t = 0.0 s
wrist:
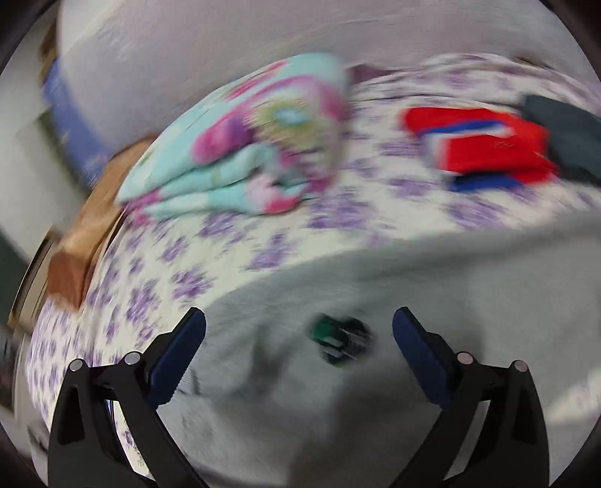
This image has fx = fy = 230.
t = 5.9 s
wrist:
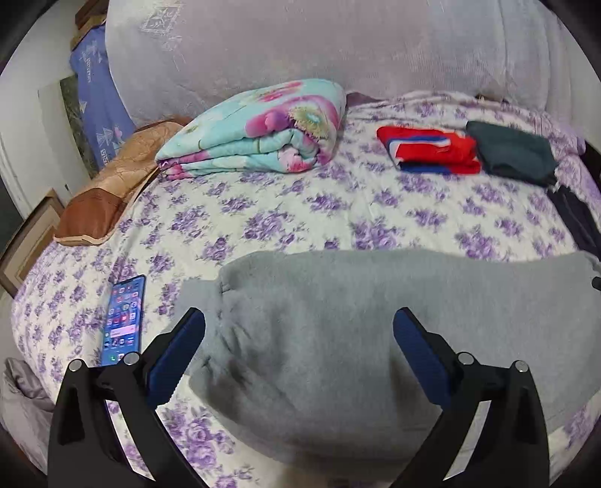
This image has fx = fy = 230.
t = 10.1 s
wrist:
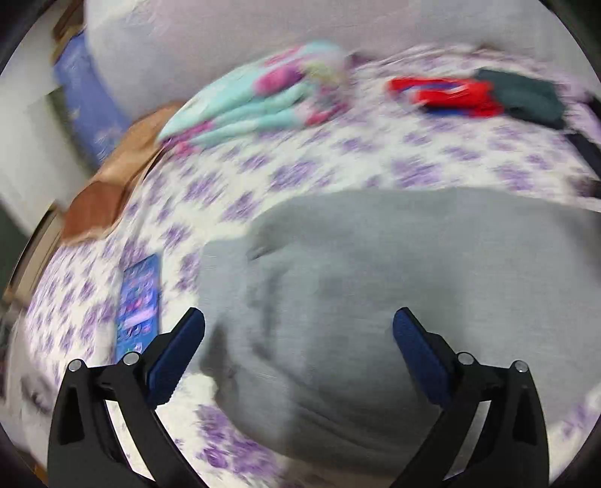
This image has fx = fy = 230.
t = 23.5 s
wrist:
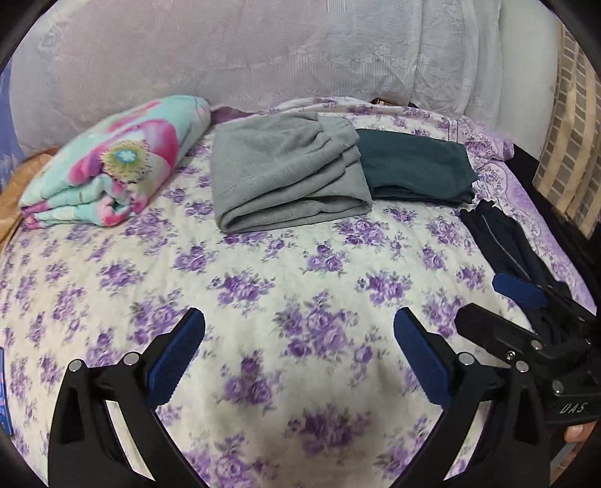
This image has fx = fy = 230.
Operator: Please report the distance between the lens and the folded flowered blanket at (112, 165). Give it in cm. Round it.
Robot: 24cm
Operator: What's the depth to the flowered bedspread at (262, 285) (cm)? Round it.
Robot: 24cm
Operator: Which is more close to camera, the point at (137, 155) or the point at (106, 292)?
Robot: the point at (106, 292)
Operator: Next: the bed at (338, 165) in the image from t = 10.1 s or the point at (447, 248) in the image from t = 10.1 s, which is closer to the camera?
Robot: the point at (447, 248) in the image from t = 10.1 s
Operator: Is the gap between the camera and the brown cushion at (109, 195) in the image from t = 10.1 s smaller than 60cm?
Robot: yes
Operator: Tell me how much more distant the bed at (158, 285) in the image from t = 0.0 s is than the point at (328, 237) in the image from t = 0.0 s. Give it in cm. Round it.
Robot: 4cm
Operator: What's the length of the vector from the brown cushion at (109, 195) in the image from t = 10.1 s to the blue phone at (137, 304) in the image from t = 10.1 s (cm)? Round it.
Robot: 32cm
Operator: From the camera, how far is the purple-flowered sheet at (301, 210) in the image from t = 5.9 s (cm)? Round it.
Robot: 33cm
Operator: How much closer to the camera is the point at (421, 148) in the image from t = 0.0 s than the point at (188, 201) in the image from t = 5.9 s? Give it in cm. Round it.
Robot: 14cm
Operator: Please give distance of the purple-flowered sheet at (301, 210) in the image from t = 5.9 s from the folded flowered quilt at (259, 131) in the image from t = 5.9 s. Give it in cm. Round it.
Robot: 20cm
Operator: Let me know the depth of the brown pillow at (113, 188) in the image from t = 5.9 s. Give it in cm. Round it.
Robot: 42cm
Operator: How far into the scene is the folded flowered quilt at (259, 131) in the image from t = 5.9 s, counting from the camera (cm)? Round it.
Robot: 40cm
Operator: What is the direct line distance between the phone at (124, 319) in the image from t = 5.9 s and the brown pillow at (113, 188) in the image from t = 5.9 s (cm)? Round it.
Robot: 37cm
